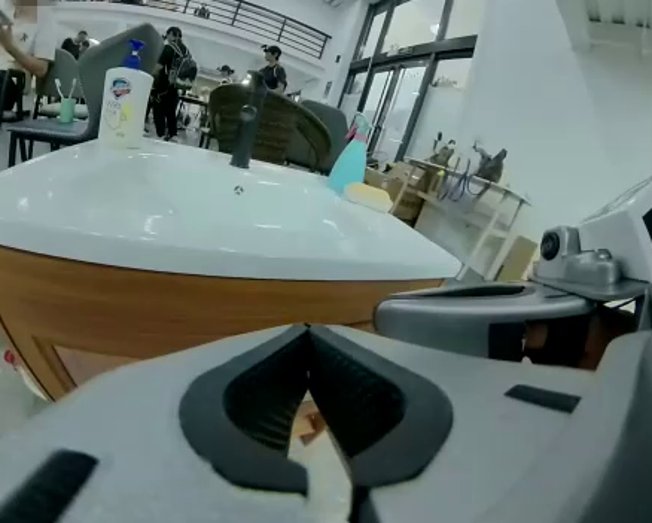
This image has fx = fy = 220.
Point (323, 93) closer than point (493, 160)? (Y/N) N.
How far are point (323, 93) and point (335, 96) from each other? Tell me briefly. It comes to 1.1 feet.
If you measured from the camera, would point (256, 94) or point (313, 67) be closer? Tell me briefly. Point (256, 94).
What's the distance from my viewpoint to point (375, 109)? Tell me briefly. I'd estimate 11.9 feet.
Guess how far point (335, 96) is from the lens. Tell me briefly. Depth: 14.1 feet.
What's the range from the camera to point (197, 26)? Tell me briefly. That's 8.7 feet.
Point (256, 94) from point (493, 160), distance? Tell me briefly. Estimated: 5.5 feet.
